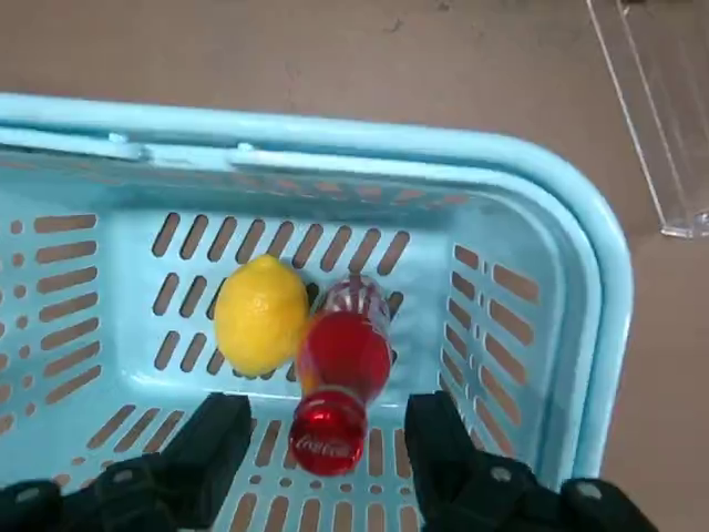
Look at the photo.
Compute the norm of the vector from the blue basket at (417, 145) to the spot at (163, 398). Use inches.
12.0 in
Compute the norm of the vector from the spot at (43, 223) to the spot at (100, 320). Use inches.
3.6 in
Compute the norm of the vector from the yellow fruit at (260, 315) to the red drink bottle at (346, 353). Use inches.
3.7 in
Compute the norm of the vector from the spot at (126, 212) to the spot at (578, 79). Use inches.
13.5 in
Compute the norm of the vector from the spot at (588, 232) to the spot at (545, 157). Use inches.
1.2 in
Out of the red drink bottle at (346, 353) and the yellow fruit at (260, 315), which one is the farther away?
the yellow fruit
